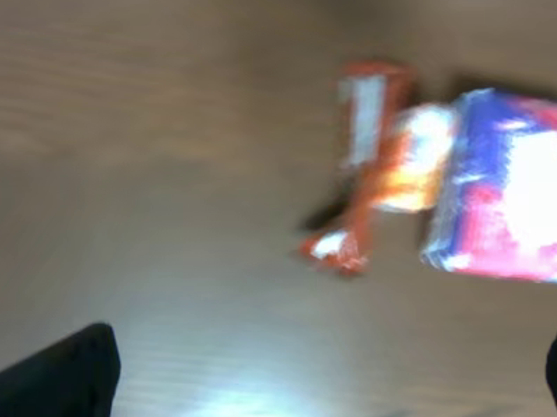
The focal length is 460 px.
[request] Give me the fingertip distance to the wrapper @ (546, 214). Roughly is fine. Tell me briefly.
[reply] Something like 0.28 meters.
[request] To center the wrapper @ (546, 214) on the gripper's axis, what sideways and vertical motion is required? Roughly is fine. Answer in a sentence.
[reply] You'd move 0.16 meters right and 0.09 meters down.
